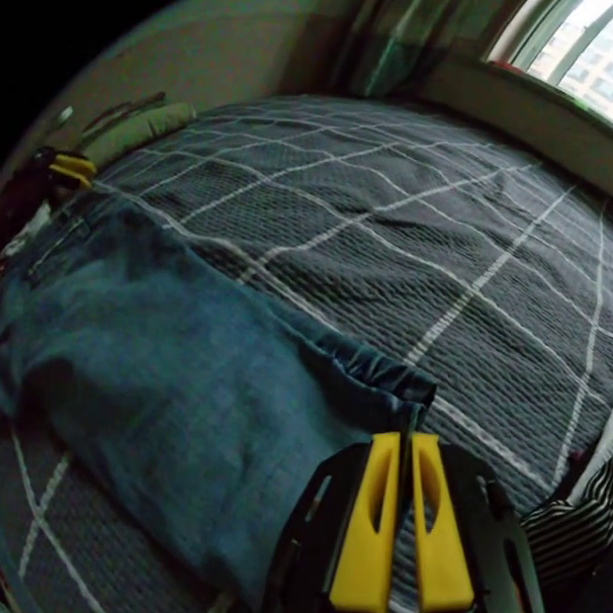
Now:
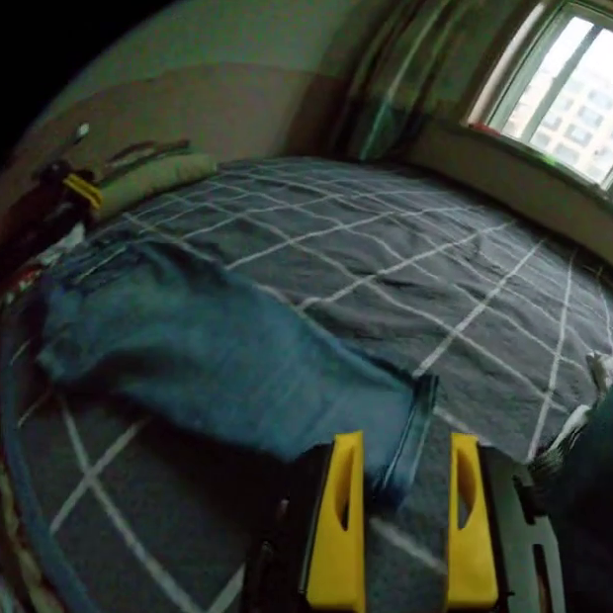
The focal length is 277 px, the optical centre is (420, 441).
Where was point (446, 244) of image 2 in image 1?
[462, 181]
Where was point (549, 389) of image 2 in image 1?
[585, 370]
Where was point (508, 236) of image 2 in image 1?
[534, 178]
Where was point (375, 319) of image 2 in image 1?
[365, 273]
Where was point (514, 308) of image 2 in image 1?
[544, 261]
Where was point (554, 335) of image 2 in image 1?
[590, 298]
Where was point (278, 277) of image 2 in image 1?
[242, 224]
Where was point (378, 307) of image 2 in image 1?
[370, 256]
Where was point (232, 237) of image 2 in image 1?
[197, 184]
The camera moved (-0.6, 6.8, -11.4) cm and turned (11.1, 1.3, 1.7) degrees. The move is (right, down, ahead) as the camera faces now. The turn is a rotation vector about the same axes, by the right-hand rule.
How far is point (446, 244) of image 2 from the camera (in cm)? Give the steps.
Match in image 1: (462, 181)
Lens distortion: too large to triangulate
Depth by eye ≈ 83.5 cm
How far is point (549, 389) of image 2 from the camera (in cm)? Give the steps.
Match in image 1: (585, 370)
Lens distortion: too large to triangulate
Depth by eye ≈ 56.5 cm
